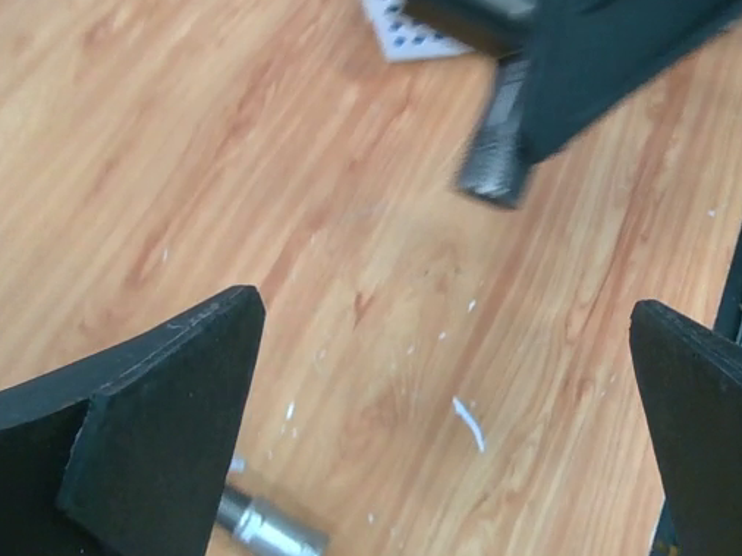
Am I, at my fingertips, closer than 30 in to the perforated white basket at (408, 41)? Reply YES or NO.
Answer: YES
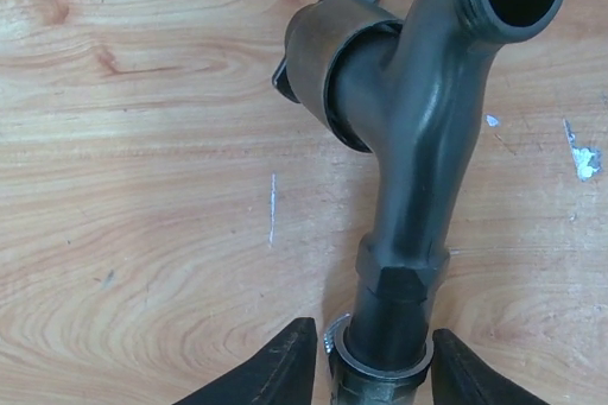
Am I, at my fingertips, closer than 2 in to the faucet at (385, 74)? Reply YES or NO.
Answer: NO
